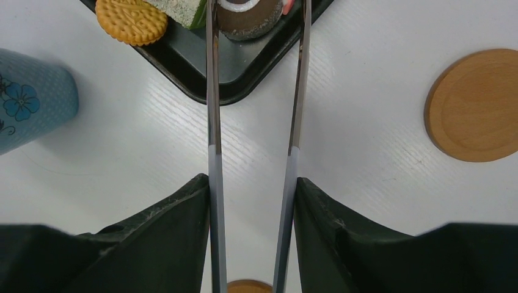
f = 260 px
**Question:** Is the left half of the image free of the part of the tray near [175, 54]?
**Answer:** no

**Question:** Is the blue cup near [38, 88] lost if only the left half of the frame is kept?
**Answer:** no

